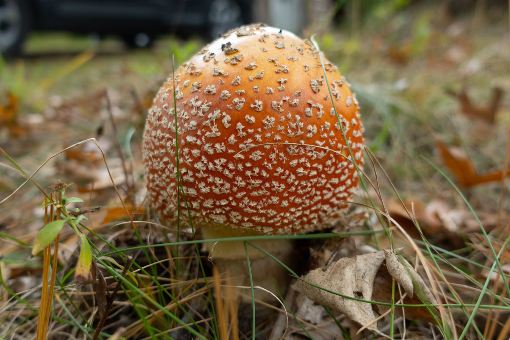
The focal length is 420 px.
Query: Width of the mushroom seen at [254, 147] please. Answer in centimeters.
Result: 8.4
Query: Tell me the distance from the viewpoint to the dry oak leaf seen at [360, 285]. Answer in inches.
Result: 6.0
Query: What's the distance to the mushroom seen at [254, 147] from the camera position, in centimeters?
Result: 15.3
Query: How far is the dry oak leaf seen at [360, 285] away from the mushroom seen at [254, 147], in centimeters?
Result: 6.4
